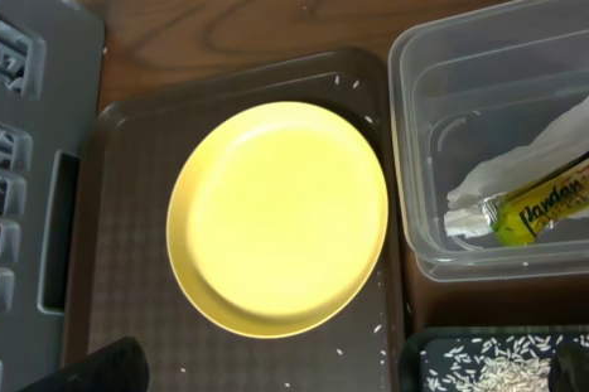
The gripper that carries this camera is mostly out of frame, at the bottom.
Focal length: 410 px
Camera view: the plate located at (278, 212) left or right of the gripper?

With respect to the fingers, the plate located at (278, 212) is located on the left.

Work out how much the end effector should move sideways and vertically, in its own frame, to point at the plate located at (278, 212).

Aligning the claw with the plate located at (278, 212) in the gripper frame takes 5.4 cm to the left and 5.8 cm down.

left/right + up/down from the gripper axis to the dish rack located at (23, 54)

The alignment correction needed for the dish rack located at (23, 54) in gripper coordinates is 28.9 cm to the left and 5.9 cm up.

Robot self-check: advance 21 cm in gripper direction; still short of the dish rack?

Yes

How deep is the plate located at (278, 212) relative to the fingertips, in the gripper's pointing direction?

The forward distance from the fingertips along the tool axis to the plate located at (278, 212) is 23.5 cm.

